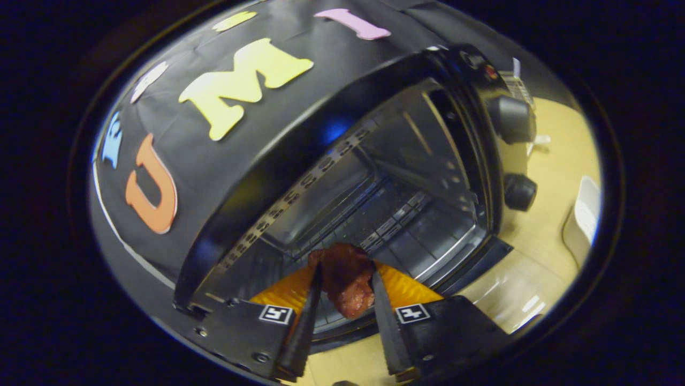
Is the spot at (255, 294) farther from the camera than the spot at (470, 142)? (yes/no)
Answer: yes
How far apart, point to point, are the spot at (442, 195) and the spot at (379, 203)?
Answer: 9.7 centimeters
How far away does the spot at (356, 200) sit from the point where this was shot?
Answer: 27.3 centimeters
